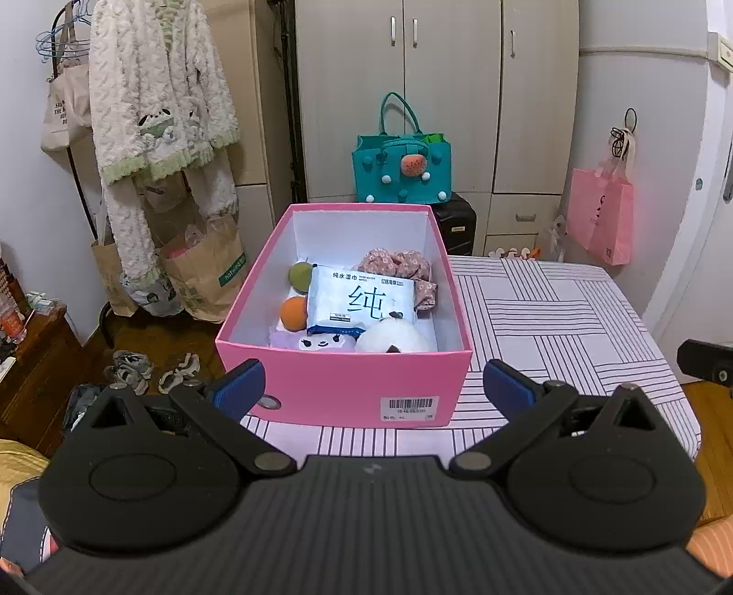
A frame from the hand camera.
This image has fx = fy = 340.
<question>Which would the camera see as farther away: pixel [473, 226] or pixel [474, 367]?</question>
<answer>pixel [473, 226]</answer>
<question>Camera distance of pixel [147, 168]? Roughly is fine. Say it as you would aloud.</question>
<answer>thirty inches</answer>
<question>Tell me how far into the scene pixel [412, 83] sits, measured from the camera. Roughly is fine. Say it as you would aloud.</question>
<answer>thirty-nine inches</answer>
